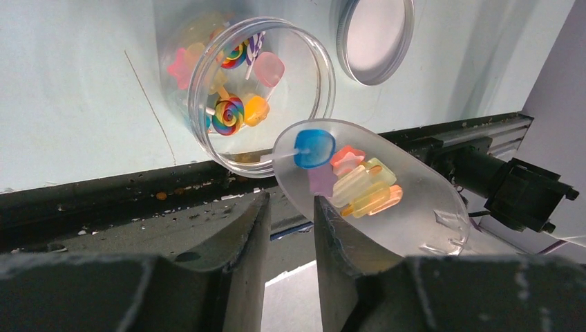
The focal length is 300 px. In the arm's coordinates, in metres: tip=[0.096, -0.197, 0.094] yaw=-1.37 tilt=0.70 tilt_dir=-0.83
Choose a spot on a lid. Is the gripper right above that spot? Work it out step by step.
Lid: at (377, 21)
Where the gripper would land: (257, 174)
Gap right in the image ≈ 0.156 m
Gap up in the image ≈ 0.067 m
Image right, in the arm's axes = (cos(yaw), sin(yaw)) = (cos(-1.37), sin(-1.37)) = (0.199, -0.980)
Image up, in the arm's axes = (-sin(yaw), cos(yaw)) = (0.980, 0.199)
Move = gap right * image right + gap up * image up = 0.156 * (0.199, -0.980) + 0.067 * (0.980, 0.199) = (0.097, -0.140) m
New position = tip + move = (0.096, -0.197) + (0.097, -0.140) = (0.193, -0.337) m
Length of the move = sqrt(0.097^2 + (-0.140)^2) = 0.170 m
Lined up (within 0.02 m)? 0.170 >= 0.02, so no
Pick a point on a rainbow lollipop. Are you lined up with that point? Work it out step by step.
Rainbow lollipop: at (229, 117)
Where the gripper would land: (257, 174)
Gap right in the image ≈ 0.005 m, after correcting for the viewing angle (in raw pixels, the point is left of the landing spot)
Gap up in the image ≈ 0.019 m
Image right, in the arm's axes = (cos(yaw), sin(yaw)) = (cos(-1.37), sin(-1.37)) = (0.199, -0.980)
Image up, in the arm's axes = (-sin(yaw), cos(yaw)) = (0.980, 0.199)
Move = gap right * image right + gap up * image up = 0.005 * (0.199, -0.980) + 0.019 * (0.980, 0.199) = (0.020, -0.001) m
New position = tip + move = (0.096, -0.197) + (0.020, -0.001) = (0.116, -0.198) m
Length of the move = sqrt(0.020^2 + (-0.001)^2) = 0.02002 m
Lined up (within 0.02 m)? 0.02002 >= 0.02, so no
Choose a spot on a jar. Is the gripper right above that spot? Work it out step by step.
Jar: at (224, 93)
Where the gripper would land: (257, 174)
Gap right in the image ≈ 0.007 m, after correcting for the viewing angle (in raw pixels, the point is left of the landing spot)
Gap up in the image ≈ 0.034 m
Image right, in the arm's axes = (cos(yaw), sin(yaw)) = (cos(-1.37), sin(-1.37)) = (0.199, -0.980)
Image up, in the arm's axes = (-sin(yaw), cos(yaw)) = (0.980, 0.199)
Move = gap right * image right + gap up * image up = 0.007 * (0.199, -0.980) + 0.034 * (0.980, 0.199) = (0.035, 0.000) m
New position = tip + move = (0.096, -0.197) + (0.035, 0.000) = (0.131, -0.197) m
Length of the move = sqrt(0.035^2 + 0.000^2) = 0.035 m
Lined up (within 0.02 m)? 0.035 >= 0.02, so no
